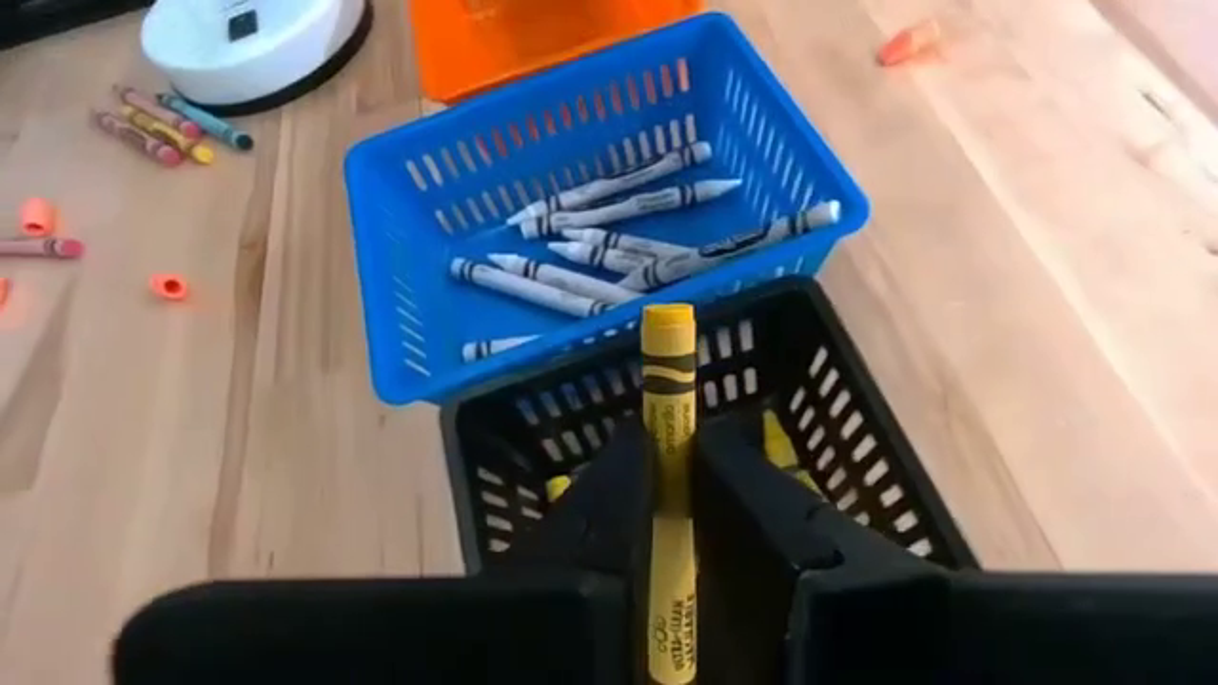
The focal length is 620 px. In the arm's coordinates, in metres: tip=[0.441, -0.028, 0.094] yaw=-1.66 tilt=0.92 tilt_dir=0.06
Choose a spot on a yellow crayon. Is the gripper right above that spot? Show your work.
Yellow crayon: pixel (667, 410)
Going straight down, the gripper lands at: (680, 446)
Error right in the picture: about -0.001 m
Error up in the picture: about 0.003 m
Picture right, in the arm's axes = (cos(yaw), sin(yaw)) = (cos(-1.66), sin(-1.66)) = (-0.089, -0.996)
Picture up, in the arm's axes = (-sin(yaw), cos(yaw)) = (0.996, -0.089)
Move = error right * picture right + error up * picture up = -0.001 * (-0.089, -0.996) + 0.003 * (0.996, -0.089) = (0.003, 0.001) m
Target = tip + move = (0.441, -0.028) + (0.003, 0.001) = (0.444, -0.027) m
Length of the move = sqrt(0.003^2 + 0.001^2) = 0.003 m
Lined up (within 0.02 m)? 0.003 < 0.02, so yes
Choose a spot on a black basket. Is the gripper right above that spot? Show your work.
Black basket: pixel (847, 448)
Going straight down, the gripper lands at: (680, 446)
Error right in the picture: about 0.040 m
Error up in the picture: about 0.024 m
Picture right, in the arm's axes = (cos(yaw), sin(yaw)) = (cos(-1.66), sin(-1.66)) = (-0.089, -0.996)
Picture up, in the arm's axes = (-sin(yaw), cos(yaw)) = (0.996, -0.089)
Move = error right * picture right + error up * picture up = 0.040 * (-0.089, -0.996) + 0.024 * (0.996, -0.089) = (0.020, -0.042) m
Target = tip + move = (0.441, -0.028) + (0.020, -0.042) = (0.461, -0.070) m
Length of the move = sqrt(0.020^2 + (-0.042)^2) = 0.047 m
Lined up (within 0.02 m)? 0.047 >= 0.02, so no
